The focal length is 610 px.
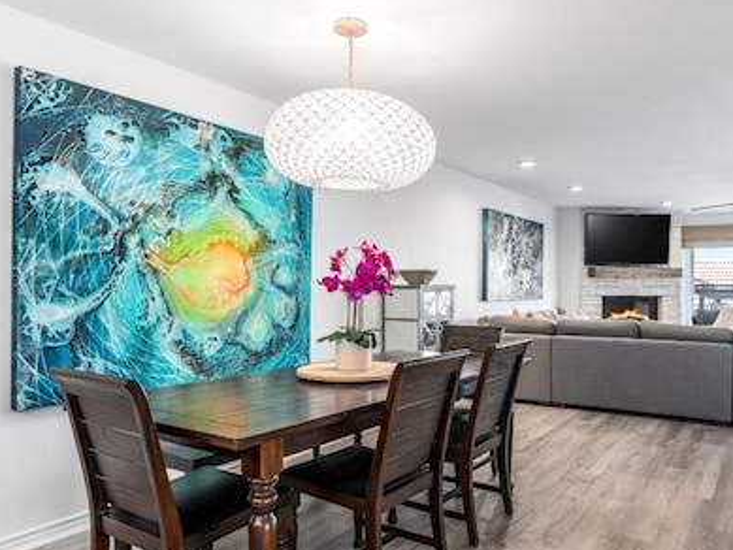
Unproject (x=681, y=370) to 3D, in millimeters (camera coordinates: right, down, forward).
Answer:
(2536, 768, 4677)

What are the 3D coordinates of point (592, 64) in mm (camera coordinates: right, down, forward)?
(1193, -1105, 3098)

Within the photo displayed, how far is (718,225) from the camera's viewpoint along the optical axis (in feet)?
28.8

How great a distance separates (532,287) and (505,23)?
574 centimetres

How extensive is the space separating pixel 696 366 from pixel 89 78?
4.54 m

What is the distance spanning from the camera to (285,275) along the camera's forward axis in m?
3.92

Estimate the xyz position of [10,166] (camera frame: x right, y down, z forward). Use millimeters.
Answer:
(-1496, -461, 2773)

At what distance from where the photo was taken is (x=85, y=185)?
2963 mm

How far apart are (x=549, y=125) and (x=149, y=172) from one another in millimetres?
2736

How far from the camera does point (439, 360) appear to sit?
207cm

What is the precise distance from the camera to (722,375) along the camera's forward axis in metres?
4.52

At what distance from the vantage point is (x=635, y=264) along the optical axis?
28.4 ft

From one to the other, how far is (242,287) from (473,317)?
346 cm

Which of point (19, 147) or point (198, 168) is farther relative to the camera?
point (198, 168)

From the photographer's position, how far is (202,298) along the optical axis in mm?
3457

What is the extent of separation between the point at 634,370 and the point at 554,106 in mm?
2371

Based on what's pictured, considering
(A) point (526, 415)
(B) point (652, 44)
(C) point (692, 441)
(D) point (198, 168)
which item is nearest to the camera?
(B) point (652, 44)

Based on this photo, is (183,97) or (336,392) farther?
(183,97)

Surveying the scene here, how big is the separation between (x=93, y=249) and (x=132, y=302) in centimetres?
32

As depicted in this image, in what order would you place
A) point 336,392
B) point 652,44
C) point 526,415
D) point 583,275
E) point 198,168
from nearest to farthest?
point 336,392 < point 652,44 < point 198,168 < point 526,415 < point 583,275

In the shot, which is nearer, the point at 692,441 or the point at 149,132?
the point at 149,132

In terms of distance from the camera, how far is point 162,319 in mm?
3279

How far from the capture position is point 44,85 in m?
2.82
